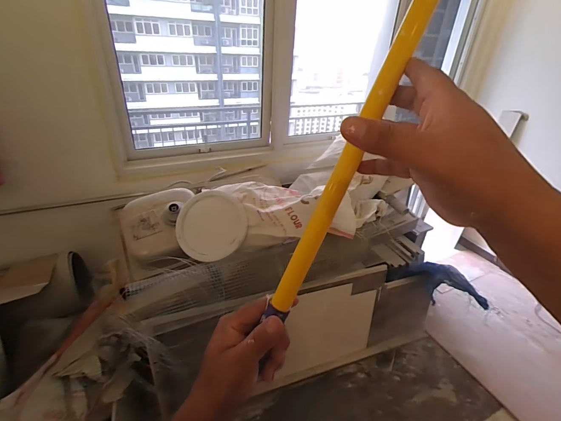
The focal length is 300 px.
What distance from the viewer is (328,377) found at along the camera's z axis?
1.57 m

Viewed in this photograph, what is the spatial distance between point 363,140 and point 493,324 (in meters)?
1.93

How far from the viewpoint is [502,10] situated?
2.00m

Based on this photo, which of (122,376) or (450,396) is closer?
(122,376)

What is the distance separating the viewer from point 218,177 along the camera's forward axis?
1.49 meters

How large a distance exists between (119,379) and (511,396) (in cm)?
190.3

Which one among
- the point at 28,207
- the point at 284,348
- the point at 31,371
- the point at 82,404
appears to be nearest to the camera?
the point at 284,348

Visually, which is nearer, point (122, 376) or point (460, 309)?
point (122, 376)

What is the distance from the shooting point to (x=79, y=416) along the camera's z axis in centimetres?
111.5

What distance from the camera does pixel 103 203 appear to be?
177.2 centimetres

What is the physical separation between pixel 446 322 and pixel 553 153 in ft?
4.67

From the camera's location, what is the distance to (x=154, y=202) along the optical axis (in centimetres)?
129.4

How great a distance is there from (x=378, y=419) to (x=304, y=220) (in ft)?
3.34

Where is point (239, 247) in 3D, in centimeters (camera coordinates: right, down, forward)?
(-16.5, 14.8, 118.8)

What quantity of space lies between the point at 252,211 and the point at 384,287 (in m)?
0.83

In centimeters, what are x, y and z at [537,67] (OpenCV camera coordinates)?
(170.5, -95.1, 195.8)

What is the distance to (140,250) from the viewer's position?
128.1 centimetres

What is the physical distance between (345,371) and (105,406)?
1.12 metres

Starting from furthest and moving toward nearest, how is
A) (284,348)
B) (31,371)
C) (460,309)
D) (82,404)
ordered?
(460,309), (31,371), (82,404), (284,348)

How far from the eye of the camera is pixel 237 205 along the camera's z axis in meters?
1.23

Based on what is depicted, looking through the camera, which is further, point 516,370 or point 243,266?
point 516,370

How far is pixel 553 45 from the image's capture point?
1.89m

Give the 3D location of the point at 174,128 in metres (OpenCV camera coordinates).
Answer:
(-0.889, -0.692, 2.472)
